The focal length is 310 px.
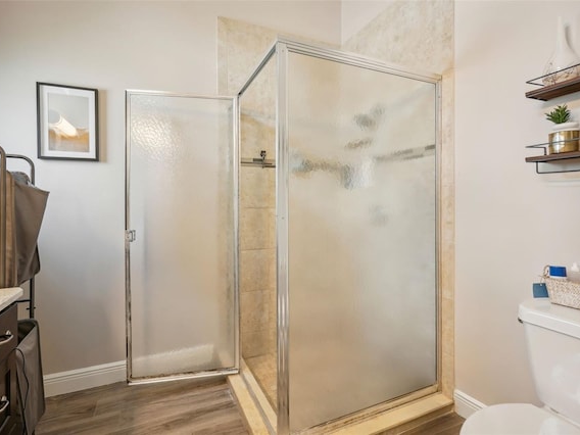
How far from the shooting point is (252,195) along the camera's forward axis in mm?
2167

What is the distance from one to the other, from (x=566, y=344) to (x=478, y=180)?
2.65ft

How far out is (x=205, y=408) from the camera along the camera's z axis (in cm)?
179

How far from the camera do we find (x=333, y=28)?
103 inches

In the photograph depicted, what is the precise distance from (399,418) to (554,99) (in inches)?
62.6

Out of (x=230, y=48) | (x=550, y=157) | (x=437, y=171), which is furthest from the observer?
(x=230, y=48)

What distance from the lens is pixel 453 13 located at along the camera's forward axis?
165 centimetres

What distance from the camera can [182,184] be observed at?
200 cm

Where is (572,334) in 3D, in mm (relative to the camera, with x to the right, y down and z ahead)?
(909, 376, 997)

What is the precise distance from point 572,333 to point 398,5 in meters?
1.99

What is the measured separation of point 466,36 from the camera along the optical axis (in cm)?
160

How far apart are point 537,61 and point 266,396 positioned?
6.71ft

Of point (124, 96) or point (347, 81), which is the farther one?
point (124, 96)

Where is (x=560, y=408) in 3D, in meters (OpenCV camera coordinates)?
(0.90, 0.64, 1.03)

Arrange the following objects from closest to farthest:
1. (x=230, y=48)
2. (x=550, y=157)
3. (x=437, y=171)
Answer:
(x=550, y=157) → (x=437, y=171) → (x=230, y=48)

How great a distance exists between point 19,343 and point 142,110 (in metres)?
1.32

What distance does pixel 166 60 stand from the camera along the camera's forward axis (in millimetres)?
2084

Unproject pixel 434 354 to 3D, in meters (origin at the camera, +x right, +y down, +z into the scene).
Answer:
(0.81, 0.77, 1.75)

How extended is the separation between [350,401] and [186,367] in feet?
3.51

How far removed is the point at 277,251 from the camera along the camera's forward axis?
1.39 meters

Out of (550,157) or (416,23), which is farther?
(416,23)

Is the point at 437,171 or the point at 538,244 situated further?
the point at 437,171

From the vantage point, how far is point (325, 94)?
4.71 feet
